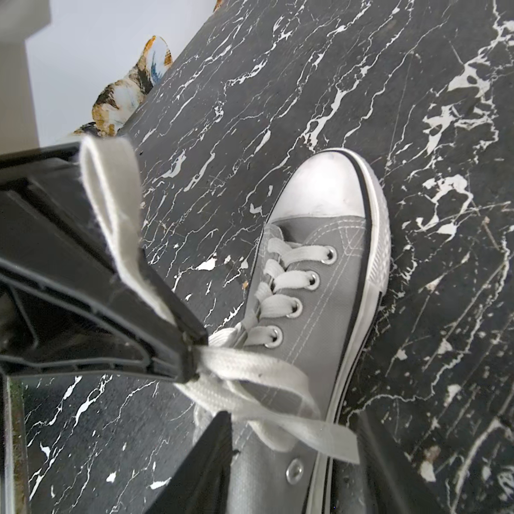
1. Which vertical direction in the frame gets the shoe at 275,366 over to the white toe cap at 323,191?
Up.
2. which direction should the gripper slide sideways so it gets farther from the shoe at 275,366?
Right.
3. To keep away from the white toe cap at 323,191, should the gripper head left or head right?
Left.
4. Seen from the camera, does the shoe at 275,366 appear farther or closer than the white toe cap at 323,191?
Closer.
